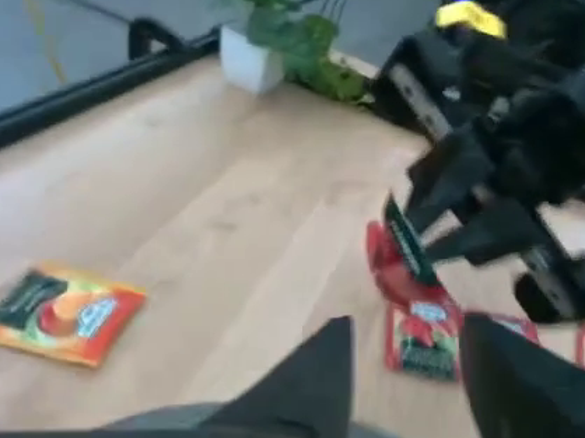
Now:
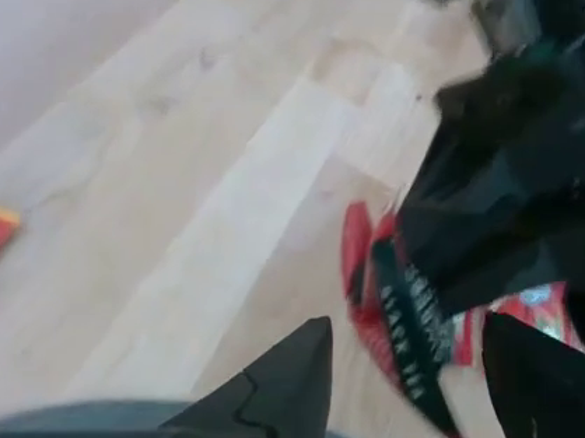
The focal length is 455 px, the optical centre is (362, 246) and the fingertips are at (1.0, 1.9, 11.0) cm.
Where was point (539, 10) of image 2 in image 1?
[446, 116]
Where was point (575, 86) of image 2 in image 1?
[468, 140]
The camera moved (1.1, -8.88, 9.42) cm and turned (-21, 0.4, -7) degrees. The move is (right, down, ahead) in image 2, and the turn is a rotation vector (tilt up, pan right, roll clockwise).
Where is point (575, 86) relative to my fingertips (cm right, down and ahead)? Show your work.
In image 1: (468, 140)
Lens distortion: small
Without the rotation = (468, 140) rotated by (21, -0.4, 7) degrees = (508, -44)
Shift in y = -44 - 86 = -130 px
Pixels from centre = -44 - 246 = -290 px
Depth = (focal length × move down - pixels from centre × move ahead) / shift = (455 × (-8.88) - (-290) × 9.42) / (-130) = (-4040.4 - (-2731.8)) / (-130) = -1308.6 / (-130) = 10.1 cm
Right of the camera = (x - centre x) × depth / focal length = (575 - 362) × 10.1 / 455 = 4.7 cm
Down from the camera = (y - centre y) × depth / focal length = (86 - 246) × 10.1 / 455 = -3.6 cm
Offset = (right, down, depth) - fingertips = (4.7, -3.6, 10.1) - (1.0, 1.9, 11.0) = (3.7, -5.5, -0.9) cm
Would the fingertips close on that exact spot? no
